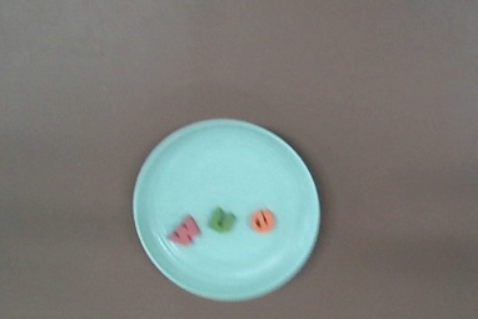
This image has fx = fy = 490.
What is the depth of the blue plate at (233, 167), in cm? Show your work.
Actual span: about 20.1 cm
Edge pixels: (160, 143), (292, 275)
Span in pixels = sqrt((292 - 160)^2 + (275 - 143)^2) = 187 px
Depth = focal length * actual span / span in pixels = 490 * 20.1 / 187 = 52.7 cm
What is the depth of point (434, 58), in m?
0.498
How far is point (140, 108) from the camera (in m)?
0.525
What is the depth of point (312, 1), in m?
0.494
